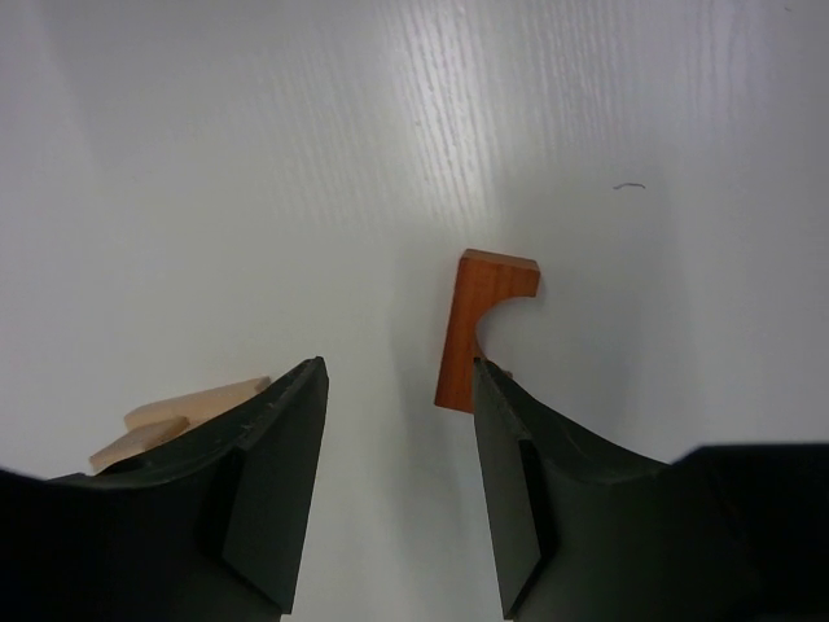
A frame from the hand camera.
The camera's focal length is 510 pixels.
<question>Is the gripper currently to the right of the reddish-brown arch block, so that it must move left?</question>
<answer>No</answer>
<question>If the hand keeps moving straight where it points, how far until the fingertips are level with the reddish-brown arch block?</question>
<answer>Roughly 45 mm.</answer>
